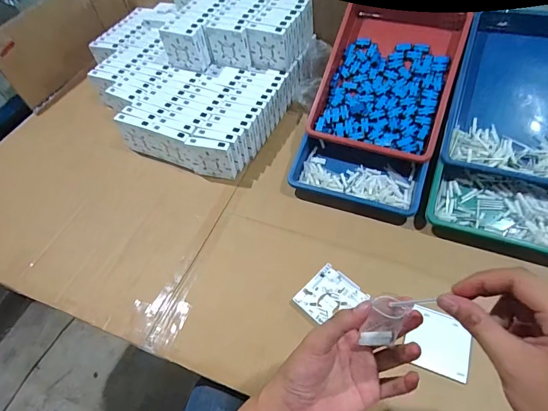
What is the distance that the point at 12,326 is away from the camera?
1351mm

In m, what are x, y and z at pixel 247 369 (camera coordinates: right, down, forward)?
(-0.038, 0.230, 0.512)

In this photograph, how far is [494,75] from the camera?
66.6 cm

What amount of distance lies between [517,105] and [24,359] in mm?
1627

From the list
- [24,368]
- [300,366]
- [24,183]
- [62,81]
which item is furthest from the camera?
[24,368]

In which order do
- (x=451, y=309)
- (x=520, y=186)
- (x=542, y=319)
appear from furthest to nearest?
(x=520, y=186) > (x=451, y=309) > (x=542, y=319)

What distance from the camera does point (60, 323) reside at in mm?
1346

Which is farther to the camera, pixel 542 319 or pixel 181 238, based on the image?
pixel 181 238

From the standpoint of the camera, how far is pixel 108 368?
124.3 cm

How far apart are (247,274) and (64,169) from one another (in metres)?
0.50

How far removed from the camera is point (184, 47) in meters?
0.78

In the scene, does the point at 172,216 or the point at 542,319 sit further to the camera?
the point at 172,216

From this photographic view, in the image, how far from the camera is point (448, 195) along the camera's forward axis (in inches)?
25.14

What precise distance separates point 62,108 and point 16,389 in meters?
0.97

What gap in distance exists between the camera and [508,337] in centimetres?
24.6

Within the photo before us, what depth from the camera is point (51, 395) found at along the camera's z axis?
1214 mm

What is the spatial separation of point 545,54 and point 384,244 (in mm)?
457

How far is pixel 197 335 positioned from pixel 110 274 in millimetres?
199

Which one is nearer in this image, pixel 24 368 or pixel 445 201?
pixel 445 201

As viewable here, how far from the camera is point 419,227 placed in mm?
630

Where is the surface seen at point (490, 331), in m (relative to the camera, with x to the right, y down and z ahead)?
(0.154, 0.090, 0.255)

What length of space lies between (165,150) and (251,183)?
193 millimetres

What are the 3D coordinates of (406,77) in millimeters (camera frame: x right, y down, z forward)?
(255, -247, 697)
